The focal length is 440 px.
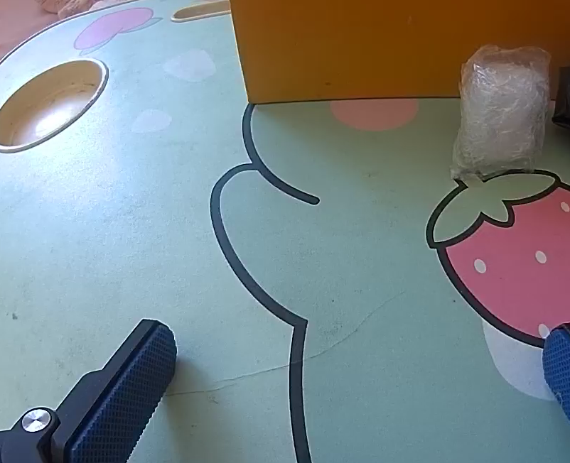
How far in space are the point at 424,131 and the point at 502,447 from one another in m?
0.128

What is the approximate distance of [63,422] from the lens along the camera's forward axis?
78 millimetres

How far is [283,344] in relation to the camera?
0.131 metres

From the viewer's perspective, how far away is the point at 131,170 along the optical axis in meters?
0.183

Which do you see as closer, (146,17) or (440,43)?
(440,43)

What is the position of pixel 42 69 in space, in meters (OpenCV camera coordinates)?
(-0.174, -0.106, 0.256)

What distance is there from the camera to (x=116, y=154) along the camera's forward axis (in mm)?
191

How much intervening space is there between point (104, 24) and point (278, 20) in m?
0.191

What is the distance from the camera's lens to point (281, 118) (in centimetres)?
18.9

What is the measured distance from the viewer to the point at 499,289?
13.0 centimetres

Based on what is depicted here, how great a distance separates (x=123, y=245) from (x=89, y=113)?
0.316 feet

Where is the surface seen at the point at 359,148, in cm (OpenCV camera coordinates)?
(3.0, -3.4, 17.3)

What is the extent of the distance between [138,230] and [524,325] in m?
0.142

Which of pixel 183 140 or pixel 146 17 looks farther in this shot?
pixel 146 17

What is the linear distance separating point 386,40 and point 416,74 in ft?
0.074

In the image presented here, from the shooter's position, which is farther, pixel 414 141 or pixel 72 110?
pixel 72 110

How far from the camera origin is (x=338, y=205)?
0.158 m

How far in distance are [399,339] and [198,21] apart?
0.757 ft

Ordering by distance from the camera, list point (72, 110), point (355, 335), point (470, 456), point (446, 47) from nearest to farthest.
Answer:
1. point (470, 456)
2. point (355, 335)
3. point (446, 47)
4. point (72, 110)

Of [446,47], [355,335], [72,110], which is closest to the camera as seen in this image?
[355,335]

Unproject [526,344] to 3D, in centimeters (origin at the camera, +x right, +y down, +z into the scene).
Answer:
(7.3, 3.6, 11.7)

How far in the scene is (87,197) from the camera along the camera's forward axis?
0.178 m

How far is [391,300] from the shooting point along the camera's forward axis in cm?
13.4
